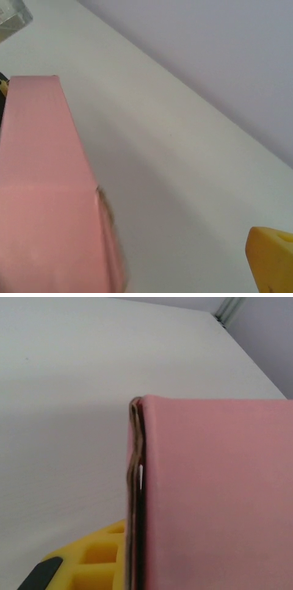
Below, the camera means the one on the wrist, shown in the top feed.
Sideways and up-down adjustment to point the claw at the card seen at (36,183)?
(a) left by 36 mm; up by 21 mm (b) left by 36 mm; down by 21 mm (c) right by 36 mm; up by 21 mm (d) right by 36 mm; down by 21 mm
=> a
How far ahead of the fingertips, along the approach axis, is the card seen at (36,183)? Use millimeters.
=> 6 mm
